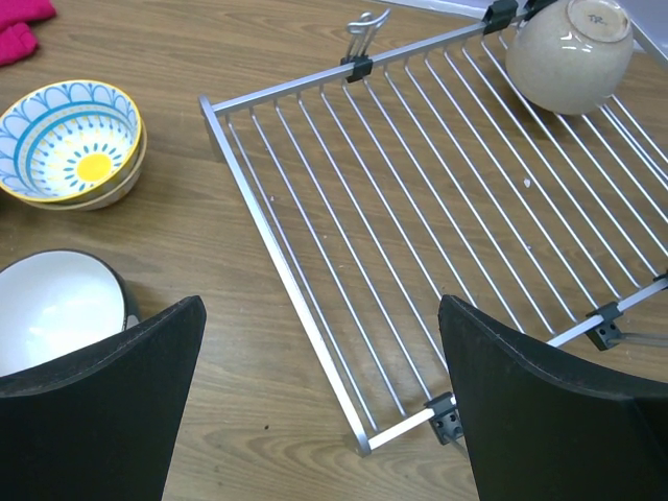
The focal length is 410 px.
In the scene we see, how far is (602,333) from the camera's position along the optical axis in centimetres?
32.0

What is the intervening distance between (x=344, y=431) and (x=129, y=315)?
0.190 m

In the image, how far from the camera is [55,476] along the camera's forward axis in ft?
0.242

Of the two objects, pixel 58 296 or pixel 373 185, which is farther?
pixel 373 185

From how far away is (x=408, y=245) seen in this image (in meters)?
0.396

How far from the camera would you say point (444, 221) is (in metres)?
0.409

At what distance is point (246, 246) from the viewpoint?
38.4 centimetres

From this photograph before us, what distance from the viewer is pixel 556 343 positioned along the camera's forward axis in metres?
0.301

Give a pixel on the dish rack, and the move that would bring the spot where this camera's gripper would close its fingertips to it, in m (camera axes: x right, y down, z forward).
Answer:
(269,240), offset (-0.040, -0.028, 0.133)

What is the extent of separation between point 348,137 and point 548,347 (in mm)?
370

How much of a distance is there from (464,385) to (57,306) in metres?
0.336

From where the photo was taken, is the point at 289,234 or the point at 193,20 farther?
the point at 193,20

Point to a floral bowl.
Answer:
(68, 141)

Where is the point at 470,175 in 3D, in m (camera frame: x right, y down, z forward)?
(0.140, -0.081, 0.430)

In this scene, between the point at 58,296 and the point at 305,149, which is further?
the point at 305,149

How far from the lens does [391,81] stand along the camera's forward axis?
46.3 cm

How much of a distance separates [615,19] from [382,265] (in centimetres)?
31.2

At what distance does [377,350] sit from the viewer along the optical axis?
359 mm

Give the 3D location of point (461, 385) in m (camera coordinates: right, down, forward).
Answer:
(0.037, 0.039, 0.121)
